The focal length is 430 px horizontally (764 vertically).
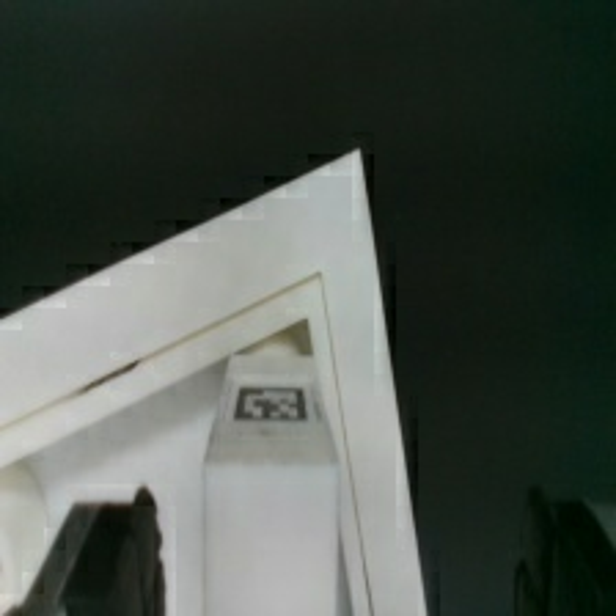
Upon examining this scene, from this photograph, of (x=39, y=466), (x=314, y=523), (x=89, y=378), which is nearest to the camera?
(x=314, y=523)

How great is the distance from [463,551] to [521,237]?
8.4 cm

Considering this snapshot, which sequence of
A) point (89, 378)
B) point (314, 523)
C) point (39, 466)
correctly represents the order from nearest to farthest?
point (314, 523)
point (89, 378)
point (39, 466)

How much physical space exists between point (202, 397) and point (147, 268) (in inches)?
1.77

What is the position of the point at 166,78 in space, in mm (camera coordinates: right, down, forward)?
(-59, -51, 175)

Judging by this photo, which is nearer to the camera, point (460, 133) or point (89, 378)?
point (89, 378)

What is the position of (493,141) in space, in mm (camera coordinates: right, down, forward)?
(78, -39, 187)

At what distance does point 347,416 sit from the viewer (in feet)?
0.530

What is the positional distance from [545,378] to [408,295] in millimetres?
67

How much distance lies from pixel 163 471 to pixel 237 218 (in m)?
0.076

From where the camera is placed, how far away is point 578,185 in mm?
191

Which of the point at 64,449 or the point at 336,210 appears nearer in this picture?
the point at 336,210

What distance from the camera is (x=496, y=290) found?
19.2 centimetres

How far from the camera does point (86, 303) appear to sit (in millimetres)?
152

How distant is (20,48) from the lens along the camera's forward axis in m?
0.170

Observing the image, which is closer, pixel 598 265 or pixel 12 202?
pixel 12 202

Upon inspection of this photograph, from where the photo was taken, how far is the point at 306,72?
0.179m

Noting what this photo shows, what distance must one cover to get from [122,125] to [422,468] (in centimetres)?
15.1

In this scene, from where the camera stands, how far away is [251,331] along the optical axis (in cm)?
15.7

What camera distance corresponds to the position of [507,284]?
0.192 meters

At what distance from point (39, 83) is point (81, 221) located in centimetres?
3.3

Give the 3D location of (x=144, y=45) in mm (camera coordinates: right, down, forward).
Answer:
(-67, -58, 173)

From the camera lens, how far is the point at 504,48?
184mm
